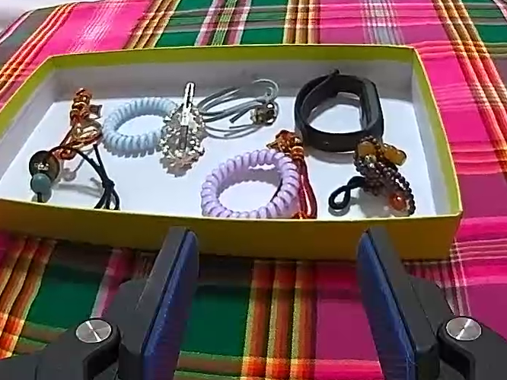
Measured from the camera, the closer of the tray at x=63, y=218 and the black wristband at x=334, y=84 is the tray.
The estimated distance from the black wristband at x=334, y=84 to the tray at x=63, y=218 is 190 mm.
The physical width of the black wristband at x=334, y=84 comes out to 53 mm.
